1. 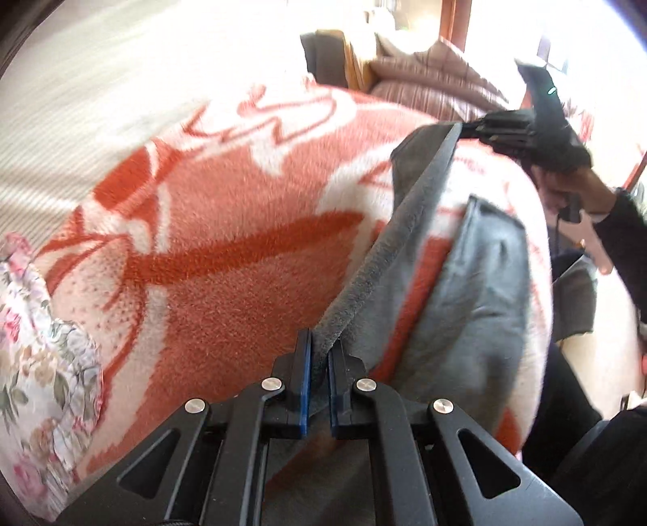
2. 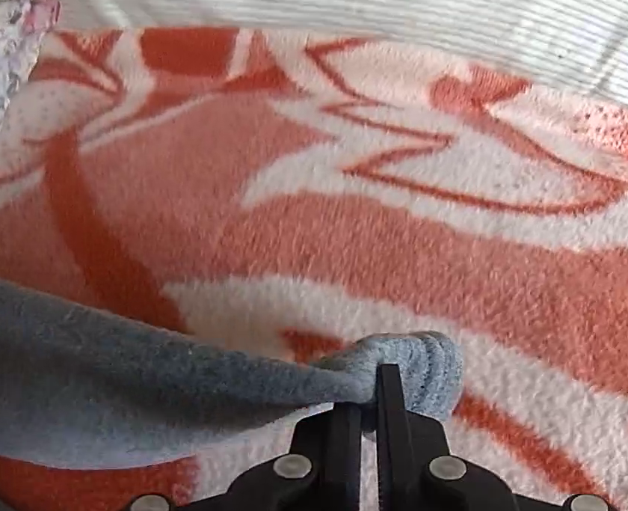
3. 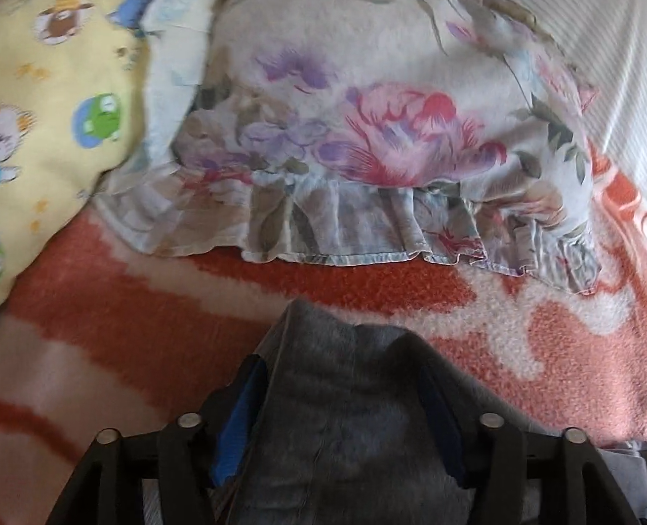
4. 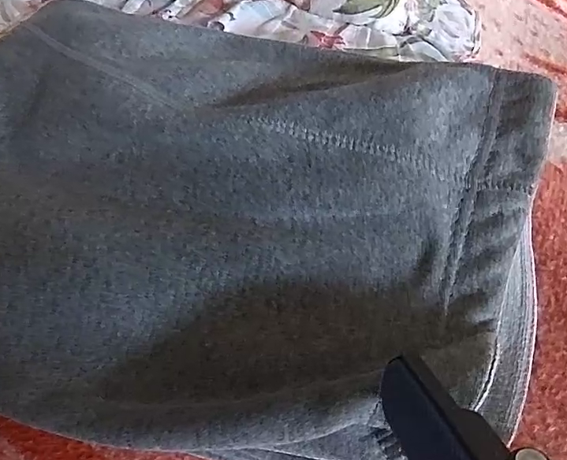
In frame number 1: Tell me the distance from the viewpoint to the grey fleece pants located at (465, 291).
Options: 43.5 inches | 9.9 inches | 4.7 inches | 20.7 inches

9.9 inches

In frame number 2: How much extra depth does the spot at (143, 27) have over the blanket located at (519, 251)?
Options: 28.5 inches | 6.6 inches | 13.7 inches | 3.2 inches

6.6 inches

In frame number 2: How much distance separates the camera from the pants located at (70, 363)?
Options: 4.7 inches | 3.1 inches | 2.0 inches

4.7 inches

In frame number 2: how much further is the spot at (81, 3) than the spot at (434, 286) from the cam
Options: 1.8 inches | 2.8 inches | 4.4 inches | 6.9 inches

6.9 inches

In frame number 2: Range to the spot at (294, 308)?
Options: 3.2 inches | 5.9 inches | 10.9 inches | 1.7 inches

10.9 inches

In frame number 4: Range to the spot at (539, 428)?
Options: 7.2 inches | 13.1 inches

7.2 inches

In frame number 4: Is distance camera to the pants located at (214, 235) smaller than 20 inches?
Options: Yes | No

Yes

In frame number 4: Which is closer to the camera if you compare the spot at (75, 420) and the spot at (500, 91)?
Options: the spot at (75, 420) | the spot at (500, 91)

the spot at (75, 420)

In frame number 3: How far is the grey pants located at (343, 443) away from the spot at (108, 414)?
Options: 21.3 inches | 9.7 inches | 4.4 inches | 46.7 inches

4.4 inches

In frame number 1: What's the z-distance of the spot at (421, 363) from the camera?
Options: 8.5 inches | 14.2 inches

8.5 inches

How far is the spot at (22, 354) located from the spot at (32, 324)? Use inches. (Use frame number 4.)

0.5 inches

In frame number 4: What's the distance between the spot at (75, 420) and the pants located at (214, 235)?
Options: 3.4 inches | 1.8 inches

3.4 inches

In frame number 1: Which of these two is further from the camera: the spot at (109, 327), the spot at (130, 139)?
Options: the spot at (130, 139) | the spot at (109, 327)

the spot at (130, 139)

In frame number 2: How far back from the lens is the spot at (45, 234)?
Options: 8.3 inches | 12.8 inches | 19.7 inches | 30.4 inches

12.8 inches

